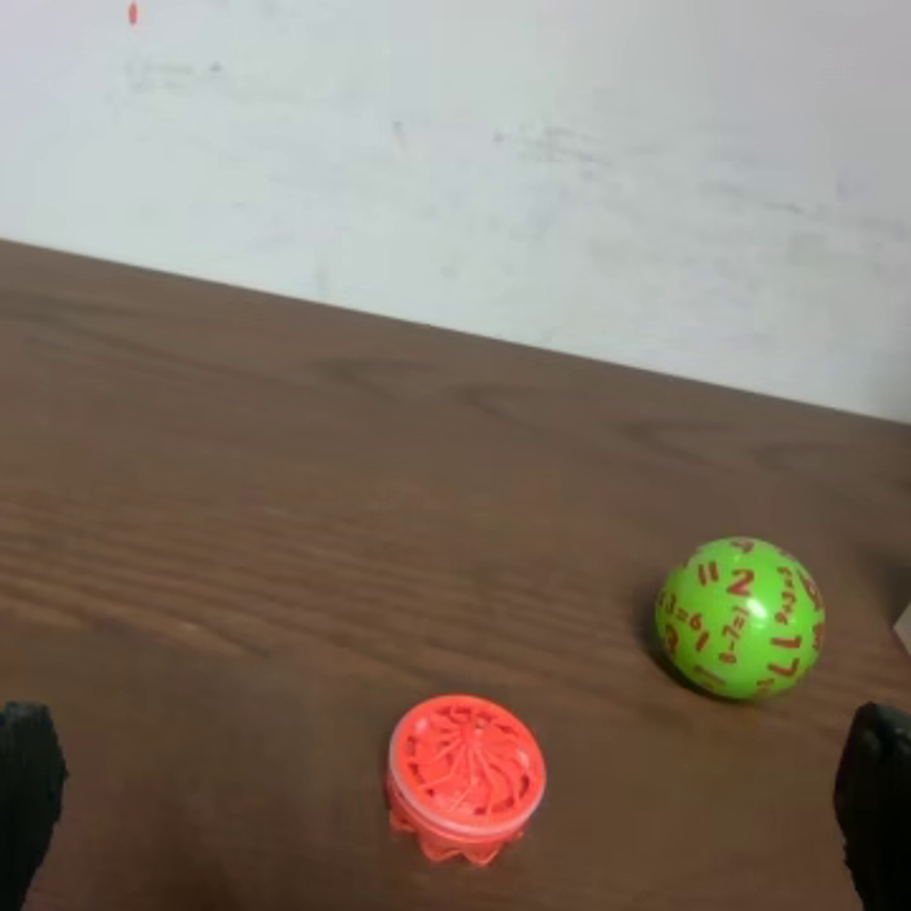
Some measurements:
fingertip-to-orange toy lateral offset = right 1.0 cm
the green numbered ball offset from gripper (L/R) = right 11.8 cm
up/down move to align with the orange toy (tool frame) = down 13.4 cm
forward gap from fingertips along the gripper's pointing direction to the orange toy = 12.0 cm
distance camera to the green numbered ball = 31.6 cm
